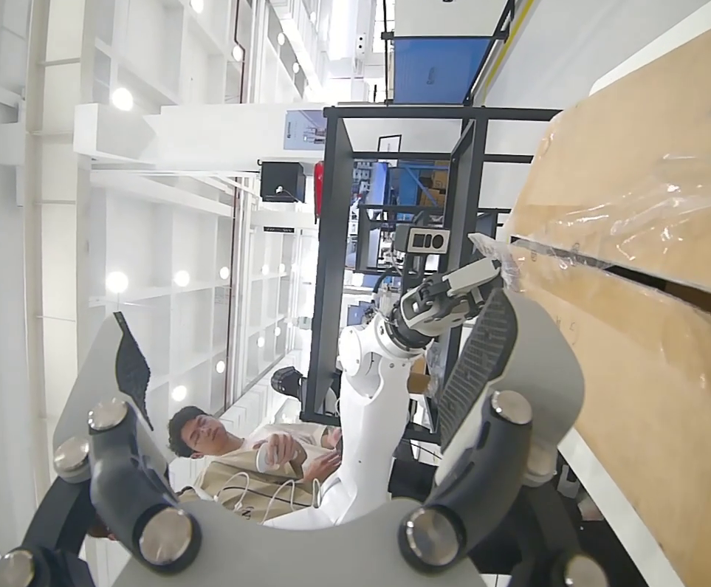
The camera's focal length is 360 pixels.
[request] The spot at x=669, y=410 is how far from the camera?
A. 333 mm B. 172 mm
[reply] B
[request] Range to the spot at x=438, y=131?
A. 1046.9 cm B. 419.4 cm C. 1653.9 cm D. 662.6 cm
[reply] B
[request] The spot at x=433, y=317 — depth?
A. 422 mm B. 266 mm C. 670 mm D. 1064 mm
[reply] A
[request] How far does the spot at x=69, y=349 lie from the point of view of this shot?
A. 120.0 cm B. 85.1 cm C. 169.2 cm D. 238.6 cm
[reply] D
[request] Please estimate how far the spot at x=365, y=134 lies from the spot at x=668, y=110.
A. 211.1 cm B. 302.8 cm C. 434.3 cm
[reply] C
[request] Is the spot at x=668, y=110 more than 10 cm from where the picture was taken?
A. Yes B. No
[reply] A
